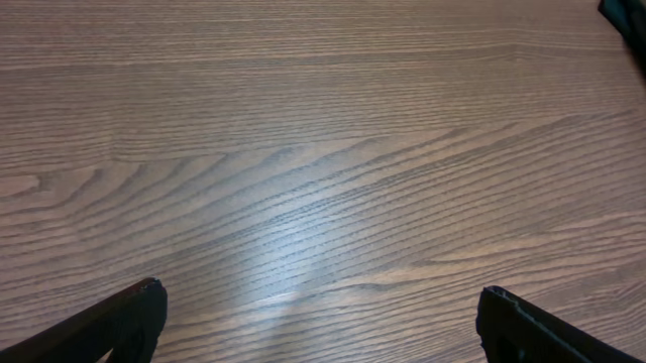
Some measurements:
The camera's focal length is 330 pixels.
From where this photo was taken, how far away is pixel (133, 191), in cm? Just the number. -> 24.5
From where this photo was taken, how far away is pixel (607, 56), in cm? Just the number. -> 44.0
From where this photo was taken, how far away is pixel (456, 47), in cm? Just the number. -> 37.4
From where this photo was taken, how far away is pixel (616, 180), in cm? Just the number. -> 37.5
